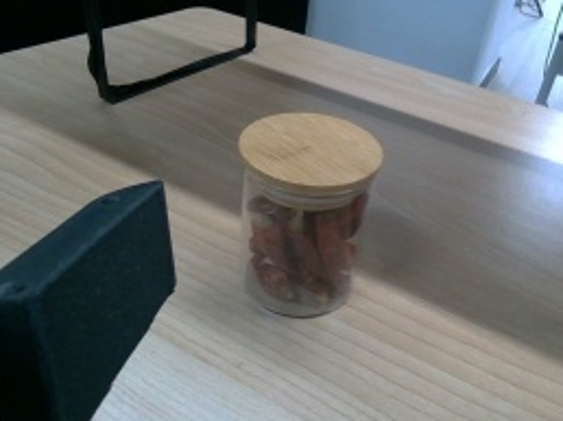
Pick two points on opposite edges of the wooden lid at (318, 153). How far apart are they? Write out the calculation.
Actual size ~ 5.1 cm
Opposite edges: (241, 153), (380, 153)
Apparent size = 380 - 241 = 139 px
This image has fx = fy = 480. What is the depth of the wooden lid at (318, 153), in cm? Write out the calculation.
Distance from the camera = focal length * actual size / apparent size = 480 * 5.1 / 139 = 17.6 cm
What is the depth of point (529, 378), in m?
0.182
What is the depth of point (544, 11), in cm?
361.8
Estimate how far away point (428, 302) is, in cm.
21.0
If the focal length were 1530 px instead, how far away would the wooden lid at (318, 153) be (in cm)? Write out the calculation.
Distance from the camera = focal length * actual size / apparent size = 1530 * 5.1 / 139 = 56.1 cm
